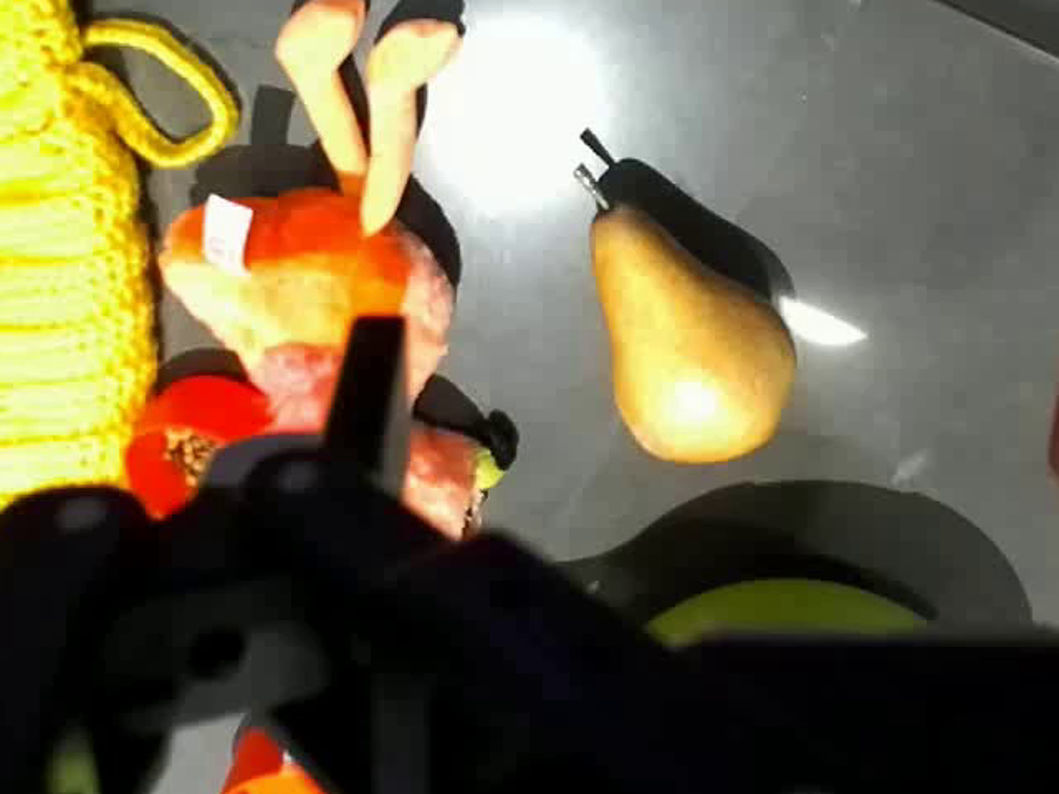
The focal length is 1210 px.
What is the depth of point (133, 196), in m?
0.460
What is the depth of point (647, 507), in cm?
51.2
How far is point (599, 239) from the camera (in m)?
0.441
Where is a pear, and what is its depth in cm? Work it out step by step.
Location: (704, 349)
Edge pixels: (606, 324), (759, 298)
Size in pixels = √((759 − 606)² + (324 − 298)²) = 155 px
True size ≈ 5.6 cm
Depth = focal length × true size / size in pixels = 1210 × 5.6 / 155 = 43.7 cm
